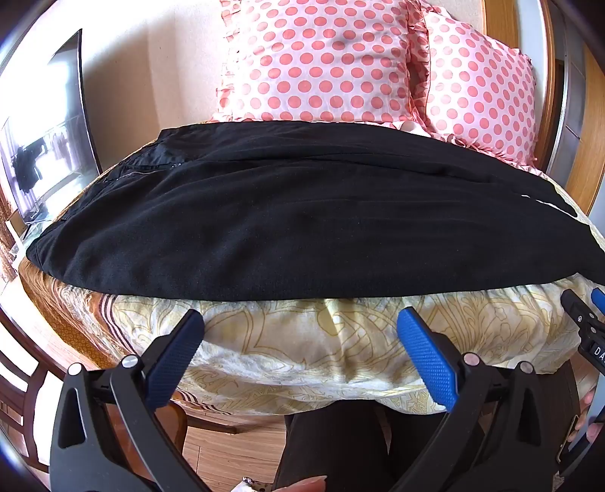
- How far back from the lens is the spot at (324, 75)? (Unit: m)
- I'd estimate 0.390 m.
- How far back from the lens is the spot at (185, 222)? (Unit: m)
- I'd estimate 0.164 m.
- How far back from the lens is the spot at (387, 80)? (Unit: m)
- I'd estimate 0.387 m.
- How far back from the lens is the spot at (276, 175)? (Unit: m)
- I'd estimate 0.216 m.
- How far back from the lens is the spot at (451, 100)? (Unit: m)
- I'd estimate 0.380 m.
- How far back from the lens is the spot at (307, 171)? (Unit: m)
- I'd estimate 0.226 m.
